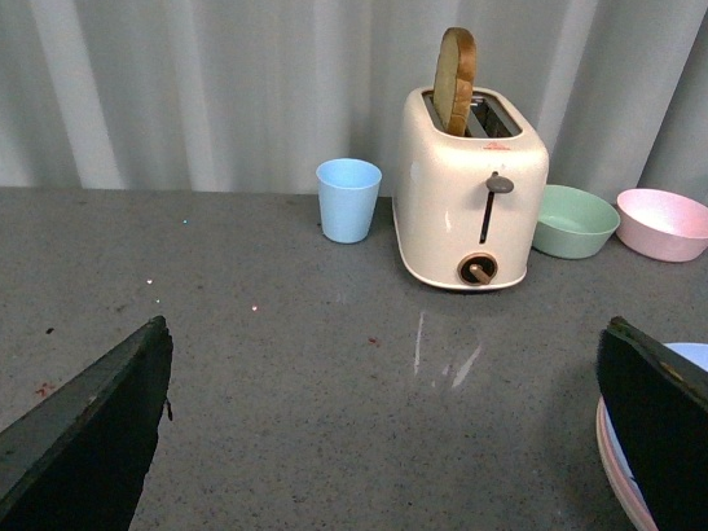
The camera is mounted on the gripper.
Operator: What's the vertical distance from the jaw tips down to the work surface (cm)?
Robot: The tips are 27.6 centimetres up.
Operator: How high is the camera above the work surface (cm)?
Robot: The camera is at 34.7 centimetres.
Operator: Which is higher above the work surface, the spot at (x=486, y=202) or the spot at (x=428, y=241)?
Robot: It's the spot at (x=486, y=202).
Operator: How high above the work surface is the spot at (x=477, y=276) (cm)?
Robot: It's 3.5 centimetres up.
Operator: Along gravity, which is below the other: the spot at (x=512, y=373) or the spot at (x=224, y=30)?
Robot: It's the spot at (x=512, y=373).
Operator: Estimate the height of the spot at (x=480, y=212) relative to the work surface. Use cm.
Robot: Its height is 10.8 centimetres.
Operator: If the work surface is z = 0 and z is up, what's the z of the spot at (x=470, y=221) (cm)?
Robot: It's 9.6 centimetres up.
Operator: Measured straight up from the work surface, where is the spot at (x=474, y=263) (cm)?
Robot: Its height is 4.9 centimetres.
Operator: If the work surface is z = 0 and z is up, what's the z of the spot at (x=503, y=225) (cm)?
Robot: Its height is 9.4 centimetres.
